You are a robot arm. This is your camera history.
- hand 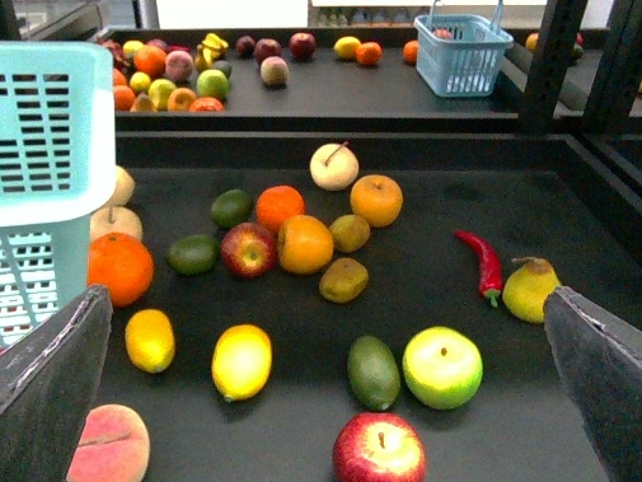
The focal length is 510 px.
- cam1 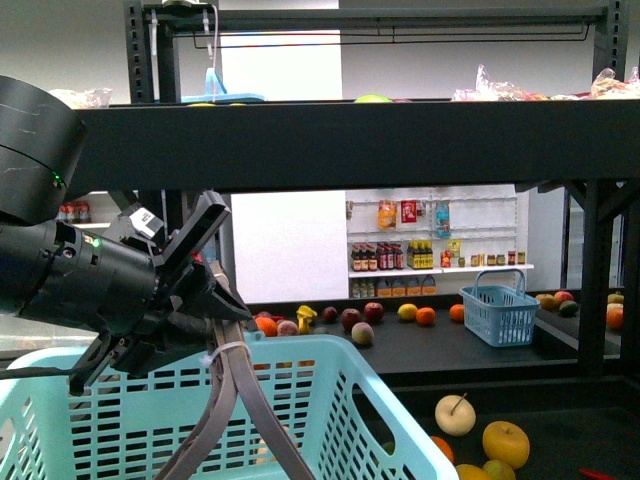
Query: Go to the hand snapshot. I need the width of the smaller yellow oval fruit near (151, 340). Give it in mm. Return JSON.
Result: {"estimate_mm": 58}
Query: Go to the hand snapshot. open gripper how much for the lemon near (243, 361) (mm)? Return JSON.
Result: {"estimate_mm": 69}
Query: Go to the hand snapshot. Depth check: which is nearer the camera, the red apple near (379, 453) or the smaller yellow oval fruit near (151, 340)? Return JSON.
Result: {"estimate": "red apple"}
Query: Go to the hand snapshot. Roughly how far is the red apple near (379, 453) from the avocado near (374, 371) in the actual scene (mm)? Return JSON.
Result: {"estimate_mm": 104}
